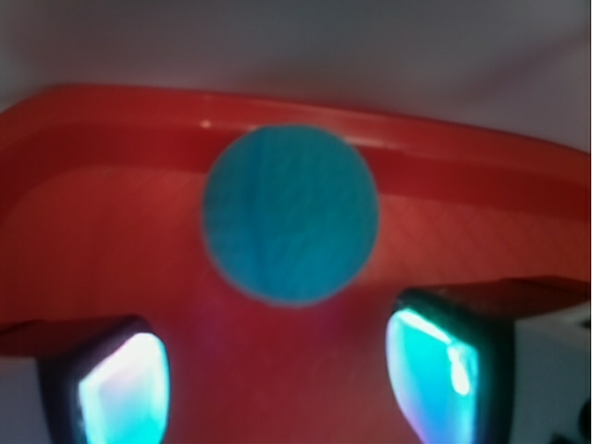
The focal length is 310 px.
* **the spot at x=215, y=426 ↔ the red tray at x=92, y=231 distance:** 71 millimetres
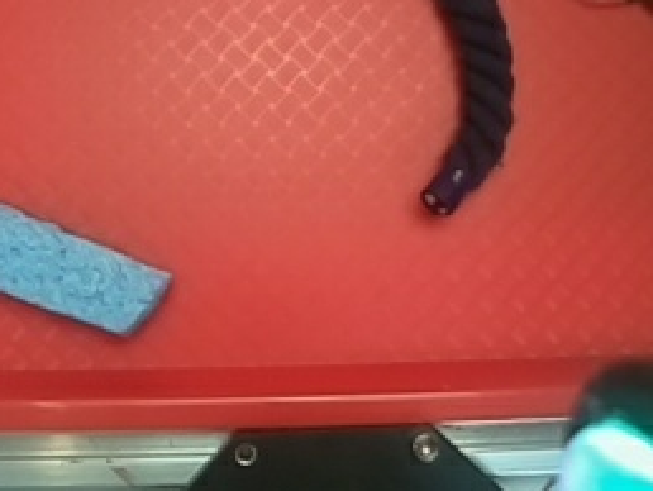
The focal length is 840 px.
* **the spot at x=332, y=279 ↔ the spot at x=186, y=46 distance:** 99 millimetres
